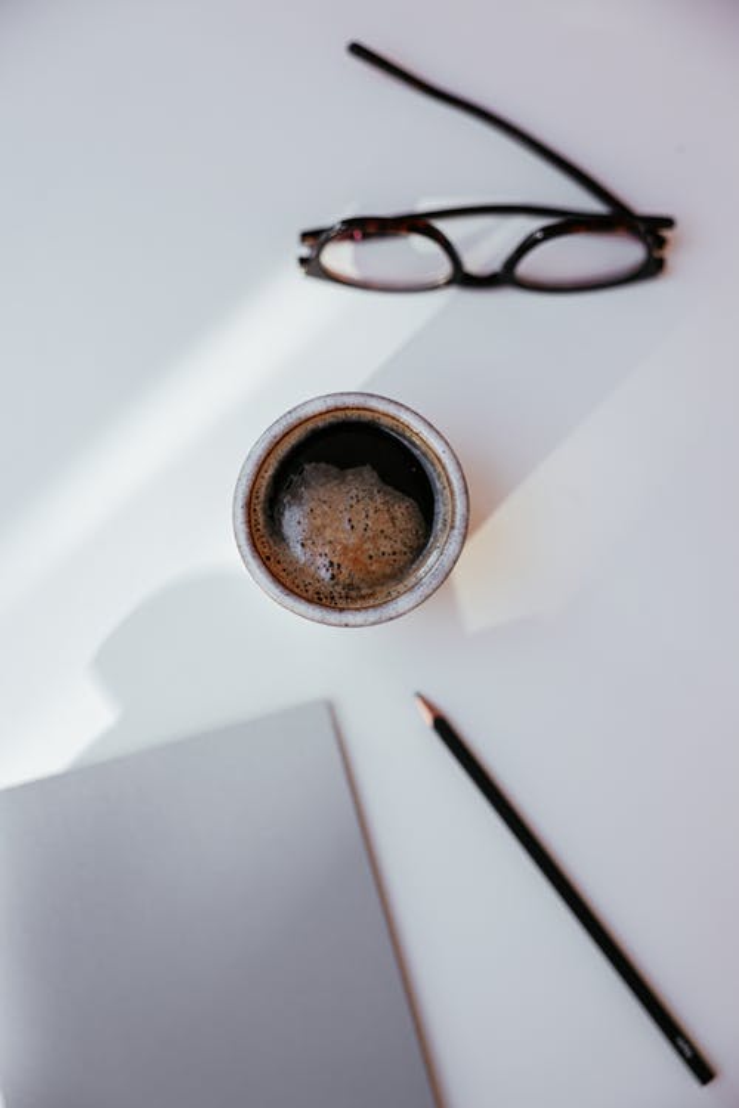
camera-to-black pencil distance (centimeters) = 49.0
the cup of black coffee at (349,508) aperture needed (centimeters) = 8.0
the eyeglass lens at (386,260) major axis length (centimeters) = 4.9
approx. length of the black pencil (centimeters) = 17.0
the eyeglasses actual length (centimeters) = 13.6
